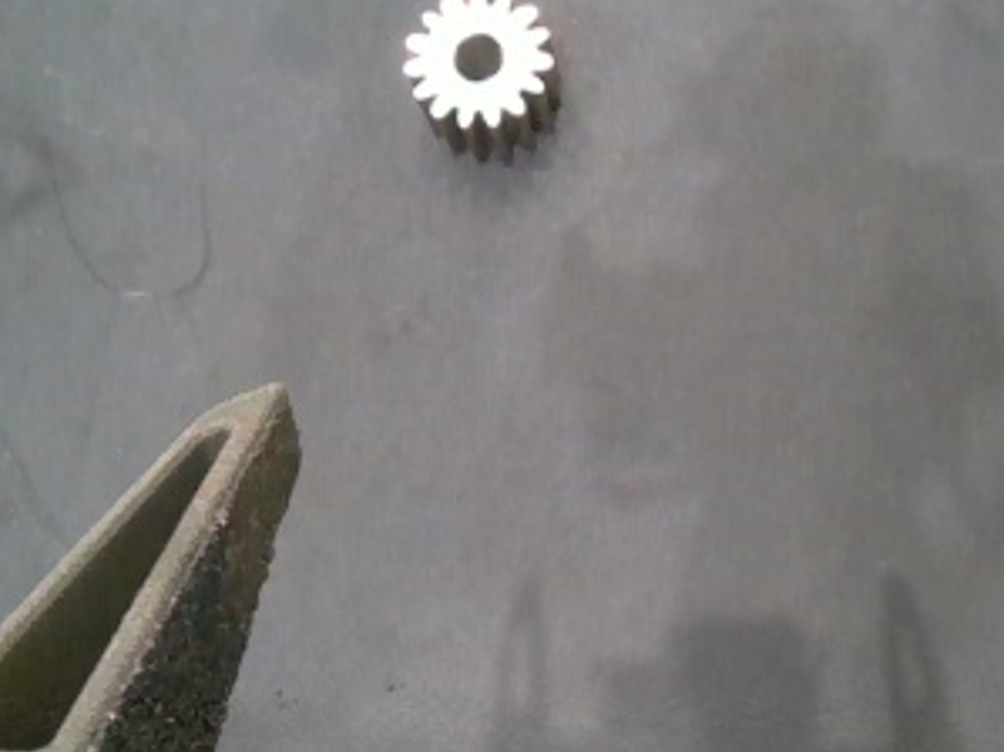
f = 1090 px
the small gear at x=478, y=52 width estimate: 42 millimeters
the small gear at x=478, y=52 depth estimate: 315 millimeters
